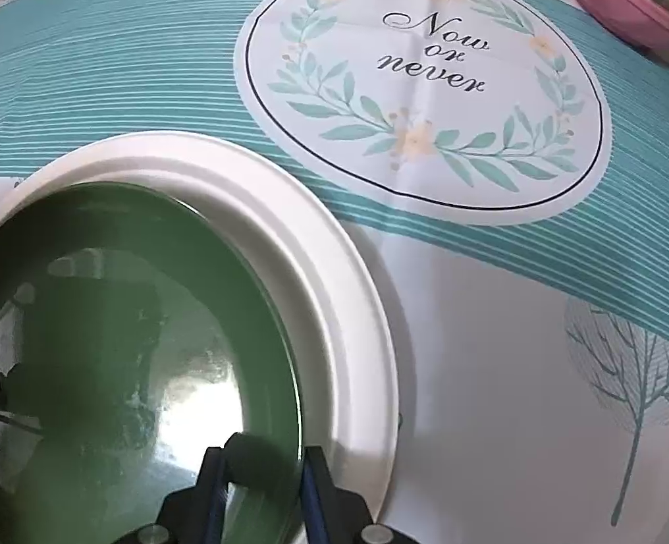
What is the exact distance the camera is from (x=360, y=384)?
119 mm

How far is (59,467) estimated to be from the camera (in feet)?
0.39

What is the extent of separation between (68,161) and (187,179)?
0.07 m

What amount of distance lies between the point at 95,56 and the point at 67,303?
6.77 inches

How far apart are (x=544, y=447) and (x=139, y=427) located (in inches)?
5.99

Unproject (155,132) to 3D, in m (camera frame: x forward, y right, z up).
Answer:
(0.151, -0.072, 0.062)

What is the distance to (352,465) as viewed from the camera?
4.39 inches

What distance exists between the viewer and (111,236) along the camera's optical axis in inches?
5.39

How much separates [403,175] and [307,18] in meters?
0.11

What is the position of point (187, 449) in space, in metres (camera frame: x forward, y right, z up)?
(0.120, -0.049, -0.059)

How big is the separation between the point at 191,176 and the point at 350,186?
0.06m

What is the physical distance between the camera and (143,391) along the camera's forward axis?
12.6cm

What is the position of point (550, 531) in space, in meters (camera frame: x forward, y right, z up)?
(0.118, 0.092, -0.094)

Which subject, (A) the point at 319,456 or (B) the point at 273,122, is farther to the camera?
(B) the point at 273,122

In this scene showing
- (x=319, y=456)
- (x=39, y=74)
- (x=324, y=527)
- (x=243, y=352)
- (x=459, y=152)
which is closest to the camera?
(x=324, y=527)

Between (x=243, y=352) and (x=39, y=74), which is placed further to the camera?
(x=39, y=74)

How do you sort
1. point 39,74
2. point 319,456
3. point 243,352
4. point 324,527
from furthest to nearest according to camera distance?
point 39,74 > point 243,352 > point 319,456 > point 324,527

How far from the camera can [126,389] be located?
126 millimetres

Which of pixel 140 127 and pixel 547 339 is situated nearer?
pixel 547 339

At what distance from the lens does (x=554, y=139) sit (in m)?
0.17

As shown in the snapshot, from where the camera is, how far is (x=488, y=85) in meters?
0.18

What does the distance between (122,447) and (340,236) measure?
10.8cm

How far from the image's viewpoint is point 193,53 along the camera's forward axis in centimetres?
18.9
